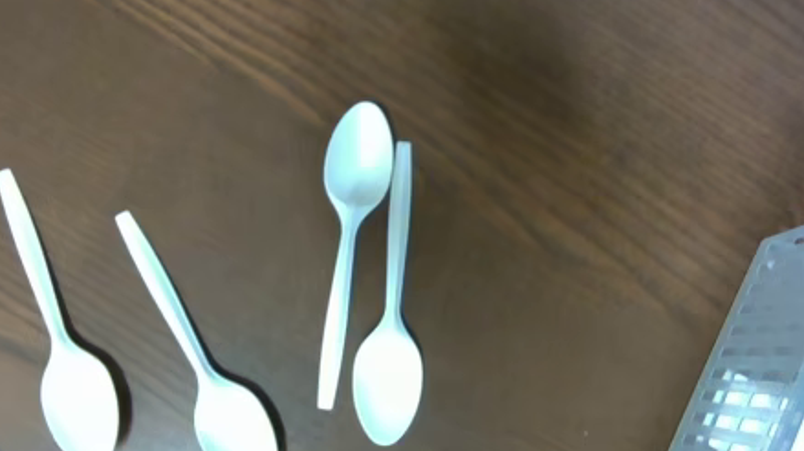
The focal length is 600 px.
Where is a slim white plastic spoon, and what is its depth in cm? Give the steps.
Pixel: (359, 154)
Opposite edges: (320, 355), (370, 103)
Size in the image = √((370 - 320)² + (355 - 103)²) = 257 px
Physical size ≈ 14.1 cm
Distance = focal length × physical size / size in the image = 600 × 14.1 / 257 = 32.9 cm
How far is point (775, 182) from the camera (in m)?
0.36
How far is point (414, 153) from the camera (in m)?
0.34
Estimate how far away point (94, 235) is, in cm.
32.5
